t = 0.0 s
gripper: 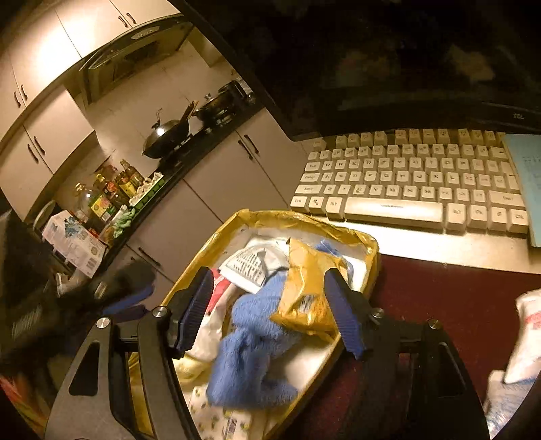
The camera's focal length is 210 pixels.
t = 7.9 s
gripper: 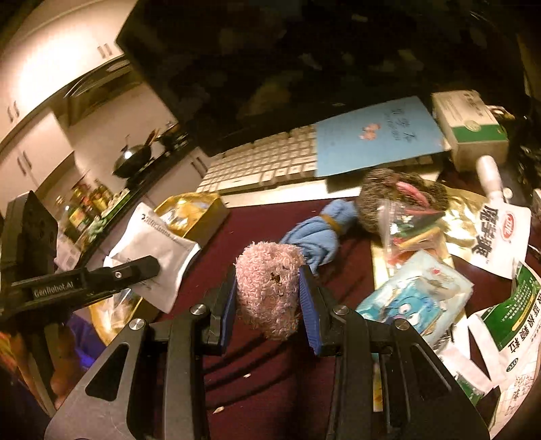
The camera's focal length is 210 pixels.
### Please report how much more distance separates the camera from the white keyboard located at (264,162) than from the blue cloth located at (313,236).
169 millimeters

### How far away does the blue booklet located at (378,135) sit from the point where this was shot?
223 millimeters

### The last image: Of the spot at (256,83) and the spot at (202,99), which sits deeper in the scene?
the spot at (202,99)

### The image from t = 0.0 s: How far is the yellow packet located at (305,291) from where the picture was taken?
138 millimeters

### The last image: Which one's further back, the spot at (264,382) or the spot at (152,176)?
the spot at (152,176)

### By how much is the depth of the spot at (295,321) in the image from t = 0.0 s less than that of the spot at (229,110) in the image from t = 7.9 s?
239 millimeters

